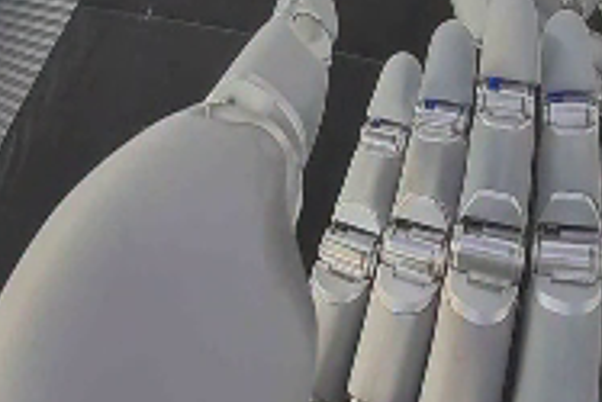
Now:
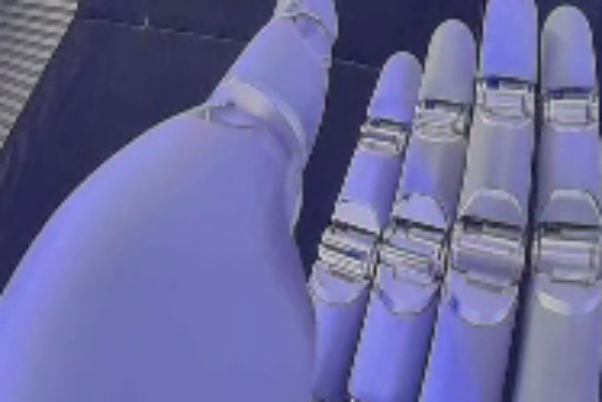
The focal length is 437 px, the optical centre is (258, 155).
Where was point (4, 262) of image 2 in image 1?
[9, 247]
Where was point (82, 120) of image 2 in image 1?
[85, 108]
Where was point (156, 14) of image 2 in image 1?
[159, 3]
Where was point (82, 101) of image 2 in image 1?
[85, 89]
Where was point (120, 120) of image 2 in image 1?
[124, 108]
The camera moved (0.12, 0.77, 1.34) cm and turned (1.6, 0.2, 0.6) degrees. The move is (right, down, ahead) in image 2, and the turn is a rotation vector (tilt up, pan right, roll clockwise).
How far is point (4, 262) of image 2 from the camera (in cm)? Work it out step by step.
In image 1: (9, 247)
Lens distortion: too large to triangulate
Depth by eye ≈ 97.6 cm
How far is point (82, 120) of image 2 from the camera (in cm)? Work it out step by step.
In image 1: (85, 108)
Lens distortion: too large to triangulate
Depth by eye ≈ 101.0 cm
